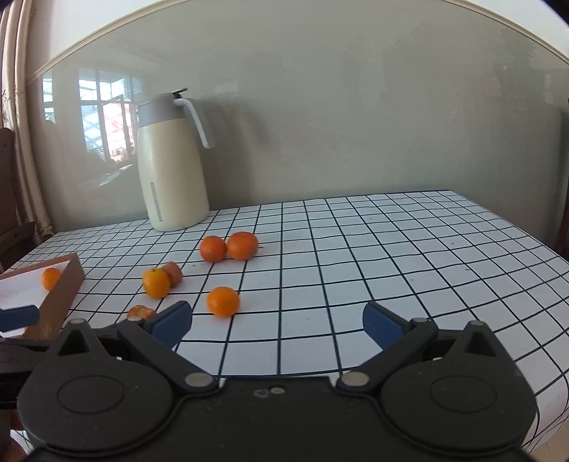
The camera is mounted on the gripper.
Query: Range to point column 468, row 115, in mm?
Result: Depth: 507 millimetres.
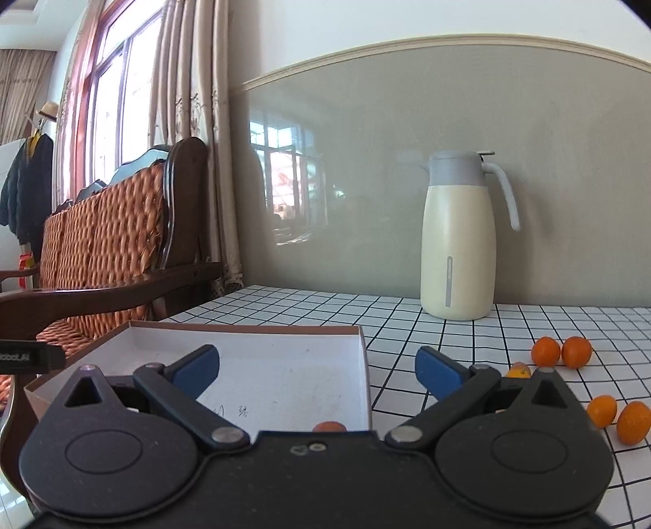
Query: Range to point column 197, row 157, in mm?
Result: Depth: 717 millimetres.
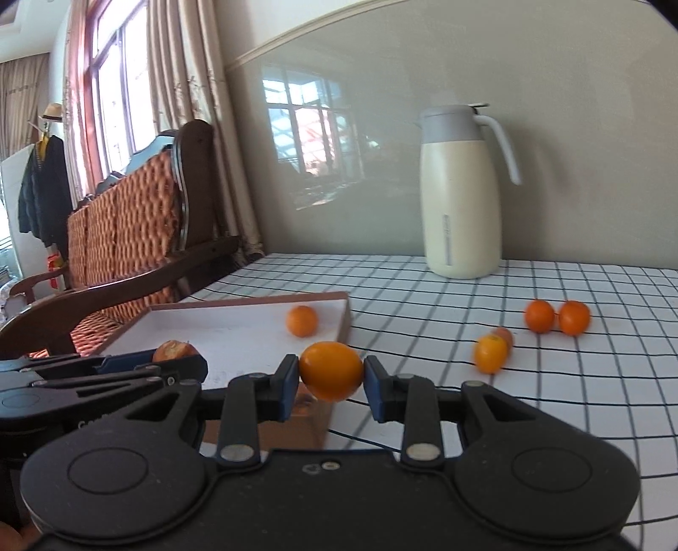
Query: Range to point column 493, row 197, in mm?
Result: Depth: 435 millimetres.
